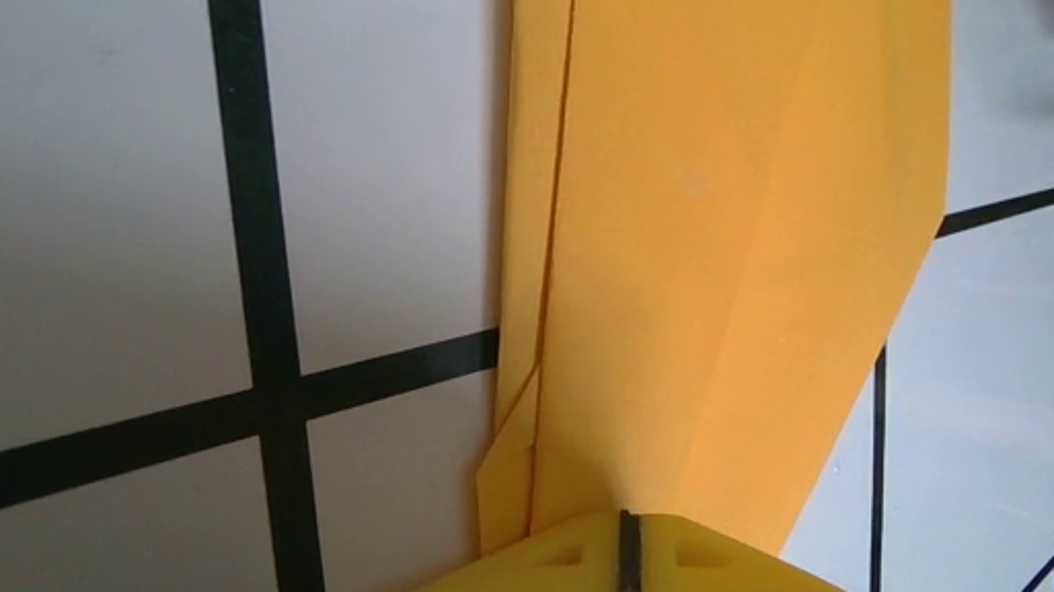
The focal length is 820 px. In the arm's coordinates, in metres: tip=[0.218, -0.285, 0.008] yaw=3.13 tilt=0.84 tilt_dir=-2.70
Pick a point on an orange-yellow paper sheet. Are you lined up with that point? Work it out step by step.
Orange-yellow paper sheet: pixel (732, 54)
Going straight down, the gripper lands at: (606, 545)
Gap right in the image ≈ 0.019 m
Gap up in the image ≈ 0.058 m
Image right, in the arm's axes = (cos(yaw), sin(yaw)) = (cos(3.13), sin(3.13)) = (-1.000, 0.012)
Image up, in the arm's axes = (-sin(yaw), cos(yaw)) = (-0.012, -1.000)
Move = gap right × image right + gap up × image up = 0.019 × (-1.000, 0.012) + 0.058 × (-0.012, -1.000) = (-0.020, -0.058) m
New position = tip + move = (0.218, -0.285) + (-0.020, -0.058) = (0.198, -0.343) m
Length of the move = √((-0.020)² + (-0.058)²) = 0.061 m
Lined up (within 0.02 m)? 0.061 ≥ 0.02, so no
